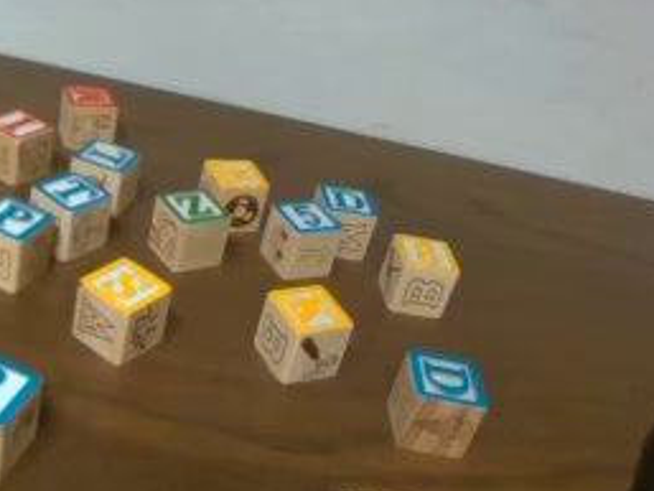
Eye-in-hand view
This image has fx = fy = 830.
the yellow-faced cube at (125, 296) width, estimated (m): 0.045
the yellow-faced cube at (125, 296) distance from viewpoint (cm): 34.9
